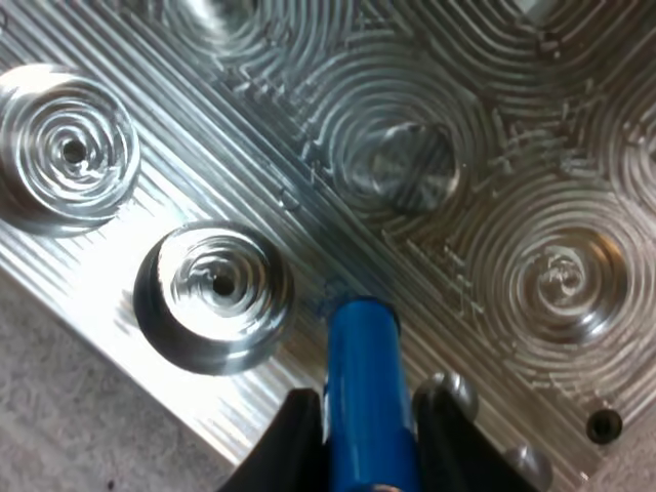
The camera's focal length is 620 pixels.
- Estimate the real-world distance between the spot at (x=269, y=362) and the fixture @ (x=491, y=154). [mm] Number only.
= 77
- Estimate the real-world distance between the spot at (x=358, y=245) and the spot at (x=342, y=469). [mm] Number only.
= 67
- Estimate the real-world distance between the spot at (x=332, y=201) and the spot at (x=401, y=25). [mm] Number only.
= 44
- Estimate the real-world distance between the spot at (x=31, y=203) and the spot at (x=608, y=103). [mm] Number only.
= 142
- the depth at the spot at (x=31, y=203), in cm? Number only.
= 15.0
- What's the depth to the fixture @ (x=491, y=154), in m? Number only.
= 0.155
